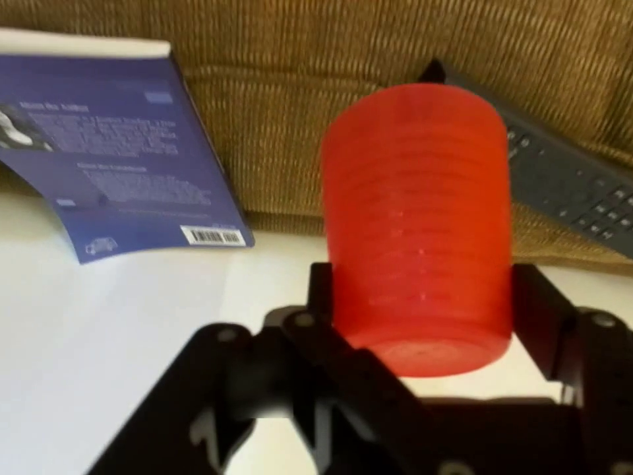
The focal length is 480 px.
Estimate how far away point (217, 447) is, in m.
0.10
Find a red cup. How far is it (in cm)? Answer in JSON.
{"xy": [413, 144], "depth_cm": 15.1}
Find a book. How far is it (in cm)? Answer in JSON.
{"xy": [70, 103], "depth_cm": 26.9}
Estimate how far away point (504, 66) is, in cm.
26.2
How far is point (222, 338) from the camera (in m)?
0.11
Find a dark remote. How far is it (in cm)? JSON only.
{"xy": [568, 185], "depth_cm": 28.2}
